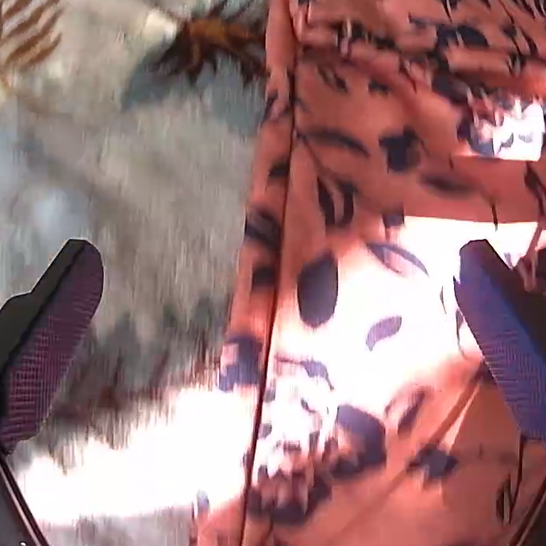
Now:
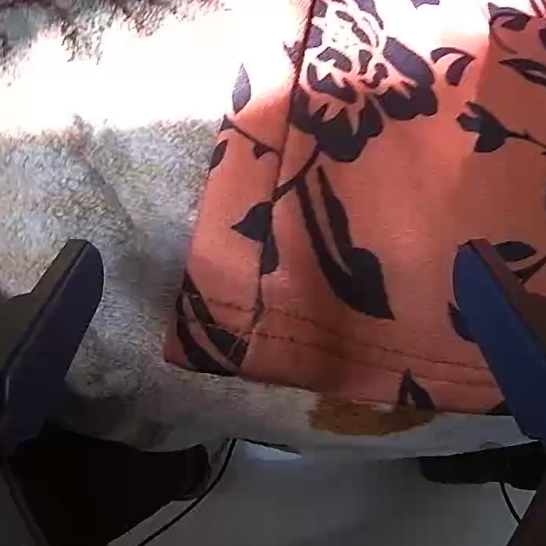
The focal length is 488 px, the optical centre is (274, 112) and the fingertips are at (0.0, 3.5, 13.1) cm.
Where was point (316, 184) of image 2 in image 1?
out of view
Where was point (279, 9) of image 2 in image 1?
[229, 414]
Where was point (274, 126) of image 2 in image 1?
[233, 521]
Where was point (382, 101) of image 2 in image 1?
[331, 472]
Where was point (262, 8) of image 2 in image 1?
[213, 409]
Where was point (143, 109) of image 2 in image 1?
[130, 507]
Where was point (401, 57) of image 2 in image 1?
[352, 419]
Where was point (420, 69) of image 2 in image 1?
[371, 426]
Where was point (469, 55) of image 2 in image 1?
[426, 389]
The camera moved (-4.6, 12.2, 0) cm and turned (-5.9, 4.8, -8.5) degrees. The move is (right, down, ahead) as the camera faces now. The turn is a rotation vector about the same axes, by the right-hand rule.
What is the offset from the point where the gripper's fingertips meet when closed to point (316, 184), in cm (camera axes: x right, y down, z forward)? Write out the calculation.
In image 1: out of view, so can't triangulate
Depth by eye ≈ 13.8 cm
Right of the camera = (x - centre x) * depth / focal length = (316 - 274) * 13.8 / 488 = 1.2 cm
Down from the camera = (y - centre y) * depth / focal length = (184 - 112) * 13.8 / 488 = 2.0 cm
From the fingertips = (right, down, depth) - fingertips = (1.2, 2.0, 13.8) - (0.0, 3.5, 13.1) = (1.2, -1.5, 0.7) cm
Would the fingertips close on that exact spot? maybe
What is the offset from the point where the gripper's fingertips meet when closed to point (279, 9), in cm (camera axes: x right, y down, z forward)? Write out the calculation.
In image 1: (229, 414)
Lens distortion: too large to triangulate
Depth by eye ≈ 15.9 cm
Right of the camera = (x - centre x) * depth / focal length = (279 - 274) * 15.9 / 488 = 0.2 cm
Down from the camera = (y - centre y) * depth / focal length = (9 - 112) * 15.9 / 488 = -3.4 cm
From the fingertips = (right, down, depth) - fingertips = (0.2, -3.4, 15.9) - (0.0, 3.5, 13.1) = (0.2, -6.9, 2.8) cm
Would the fingertips close on that exact spot? no
